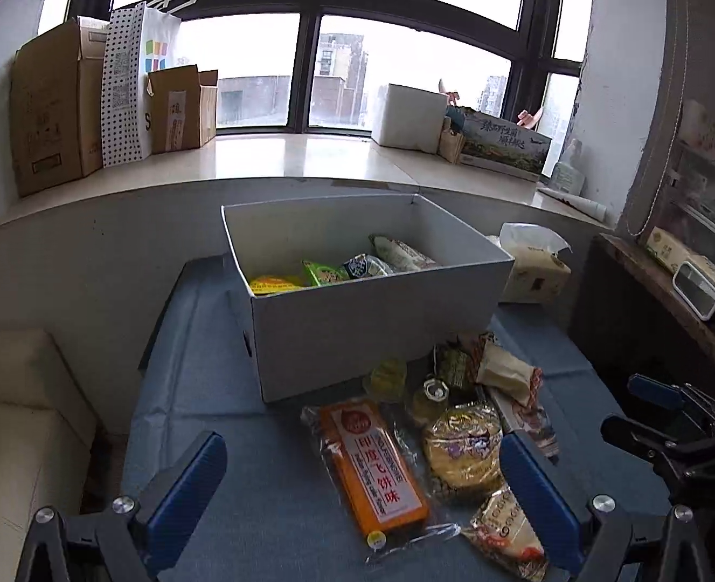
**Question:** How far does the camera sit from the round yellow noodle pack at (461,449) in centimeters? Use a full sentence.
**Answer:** From the viewpoint of this photo, the round yellow noodle pack at (461,449) is 25.2 cm away.

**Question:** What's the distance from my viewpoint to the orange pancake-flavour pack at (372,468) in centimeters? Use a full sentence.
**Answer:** The orange pancake-flavour pack at (372,468) sits 23.6 cm from the camera.

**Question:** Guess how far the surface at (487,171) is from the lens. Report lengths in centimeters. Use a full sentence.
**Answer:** The scene depth at the surface at (487,171) is 81.3 cm.

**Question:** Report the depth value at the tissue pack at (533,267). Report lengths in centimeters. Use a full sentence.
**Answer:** The tissue pack at (533,267) sits 46.1 cm from the camera.

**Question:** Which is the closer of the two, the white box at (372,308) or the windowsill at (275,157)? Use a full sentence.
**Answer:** The white box at (372,308) and the windowsill at (275,157) differ in depth, and the closer of them is the white box.

